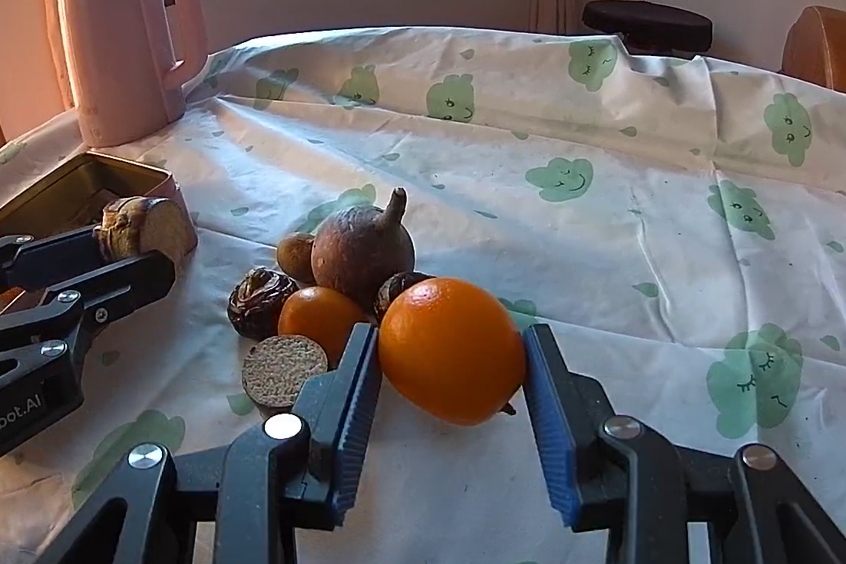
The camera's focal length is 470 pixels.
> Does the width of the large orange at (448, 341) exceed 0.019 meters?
Yes.
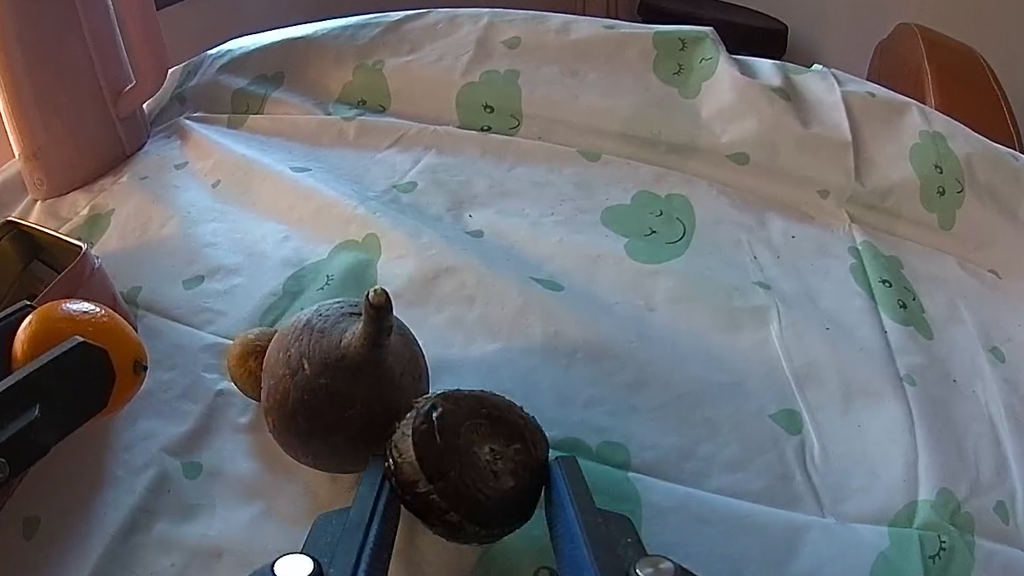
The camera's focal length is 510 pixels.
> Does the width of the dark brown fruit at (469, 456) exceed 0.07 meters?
No.
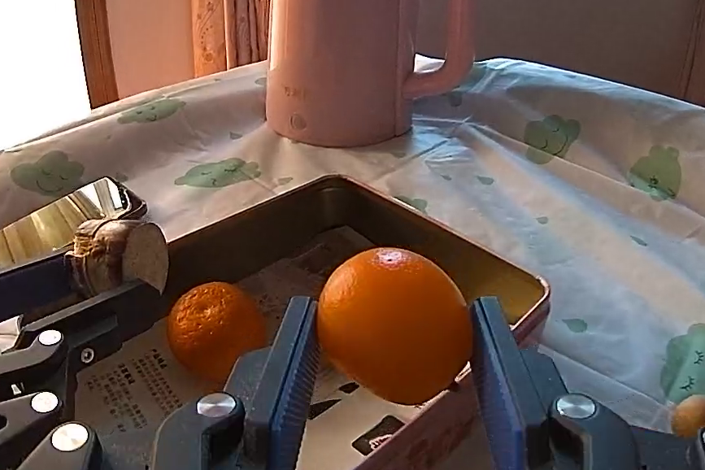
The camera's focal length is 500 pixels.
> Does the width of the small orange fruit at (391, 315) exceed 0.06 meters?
No.
